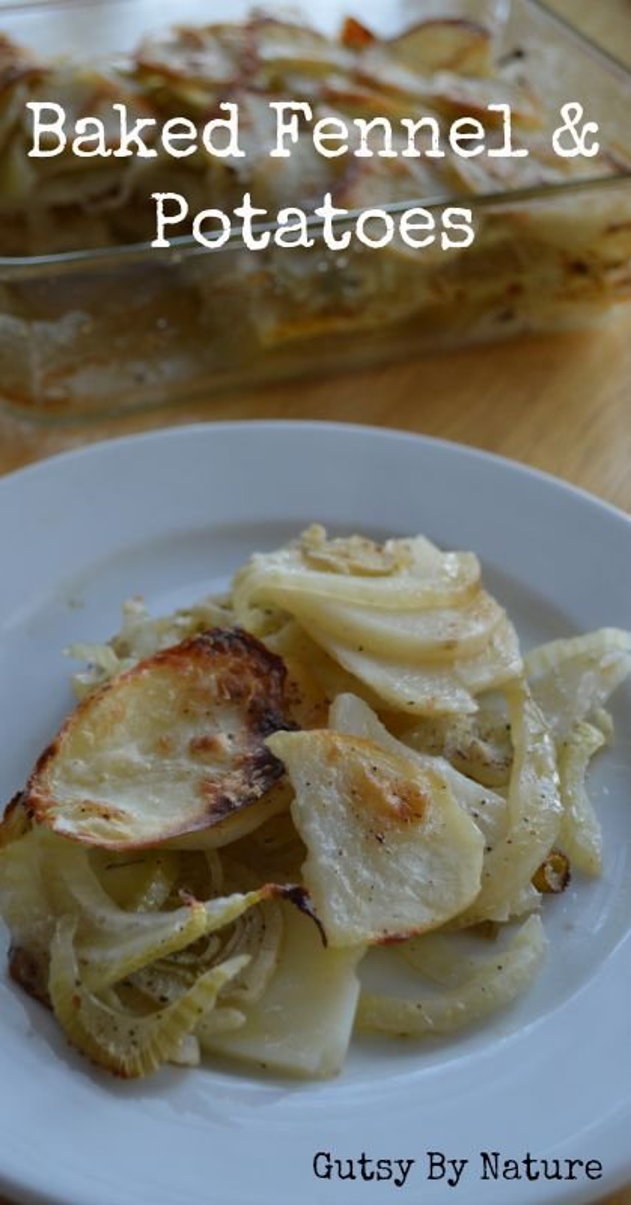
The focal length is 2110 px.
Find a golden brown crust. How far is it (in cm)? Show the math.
Pixel: (204, 746)
Edge pixels: (35, 818), (285, 671)
Size in the image = √((285 - 35)² + (818 - 671)²) = 290 px
Physical size ≈ 7.0 cm
Distance = focal length × physical size / size in the image = 2110 × 7.0 / 290 = 50.9 cm
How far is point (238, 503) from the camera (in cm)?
63.4
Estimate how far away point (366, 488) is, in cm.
63.8
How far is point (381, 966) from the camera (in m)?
0.49
